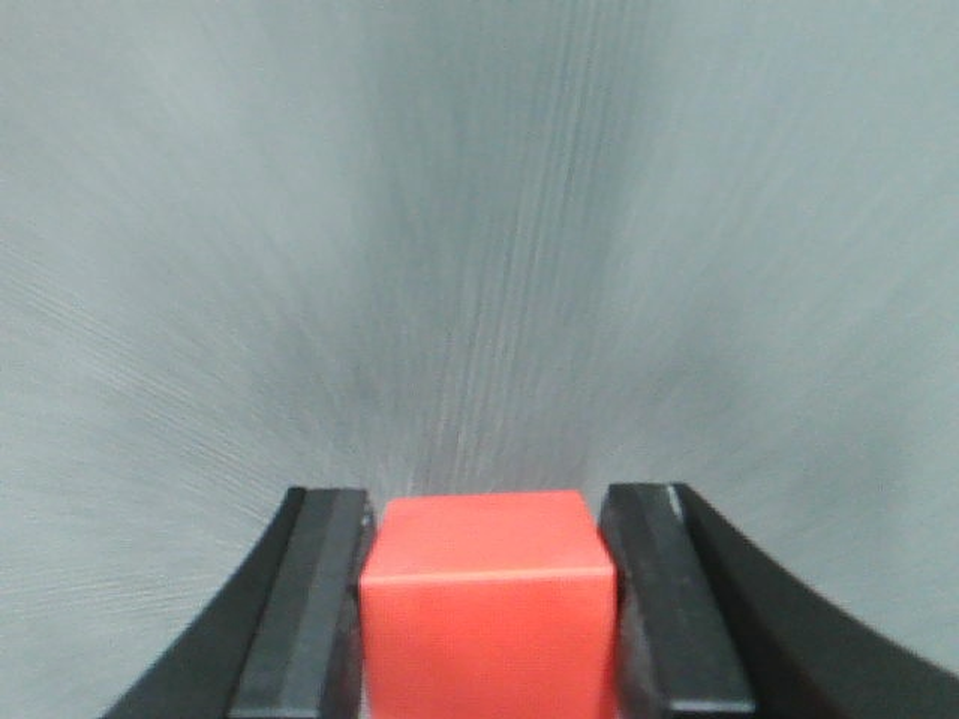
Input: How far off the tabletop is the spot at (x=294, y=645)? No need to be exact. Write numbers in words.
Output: Nine centimetres.
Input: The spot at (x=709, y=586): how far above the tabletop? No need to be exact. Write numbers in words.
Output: Seven centimetres.
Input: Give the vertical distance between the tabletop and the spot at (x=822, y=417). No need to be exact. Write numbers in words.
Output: Zero centimetres.
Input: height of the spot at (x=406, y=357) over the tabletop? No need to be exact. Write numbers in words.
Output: Zero centimetres.
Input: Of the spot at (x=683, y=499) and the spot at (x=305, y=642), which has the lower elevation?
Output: The spot at (x=683, y=499).
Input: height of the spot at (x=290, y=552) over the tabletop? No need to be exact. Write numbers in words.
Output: Seven centimetres.
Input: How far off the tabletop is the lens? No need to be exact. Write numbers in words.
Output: Sixteen centimetres.
